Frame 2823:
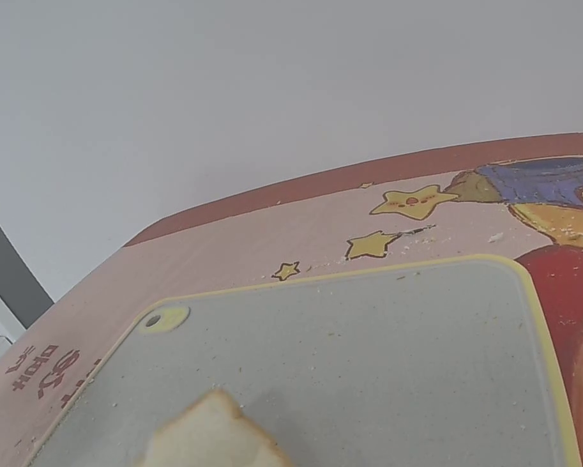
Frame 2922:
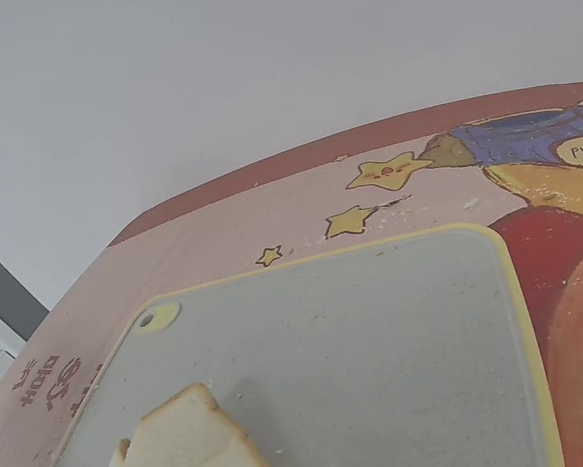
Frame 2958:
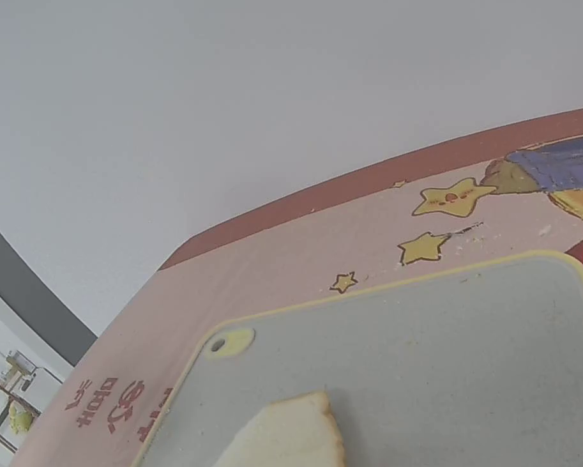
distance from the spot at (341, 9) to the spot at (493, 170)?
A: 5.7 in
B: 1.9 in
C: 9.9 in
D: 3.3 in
C
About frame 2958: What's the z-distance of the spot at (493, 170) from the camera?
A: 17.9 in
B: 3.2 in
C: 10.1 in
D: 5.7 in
C
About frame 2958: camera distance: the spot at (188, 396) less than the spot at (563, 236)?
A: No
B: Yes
A
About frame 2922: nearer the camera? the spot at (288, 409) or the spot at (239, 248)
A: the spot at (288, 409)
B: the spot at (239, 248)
A
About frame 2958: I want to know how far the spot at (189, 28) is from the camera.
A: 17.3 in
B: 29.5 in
A
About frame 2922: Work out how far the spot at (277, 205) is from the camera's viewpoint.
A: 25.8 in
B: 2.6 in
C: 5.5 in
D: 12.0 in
D
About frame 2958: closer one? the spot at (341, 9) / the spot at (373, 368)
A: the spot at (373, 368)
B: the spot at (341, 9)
A
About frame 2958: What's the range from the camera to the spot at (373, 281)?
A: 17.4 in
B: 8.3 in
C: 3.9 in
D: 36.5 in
B
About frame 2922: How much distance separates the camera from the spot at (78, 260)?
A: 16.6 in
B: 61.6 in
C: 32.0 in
C
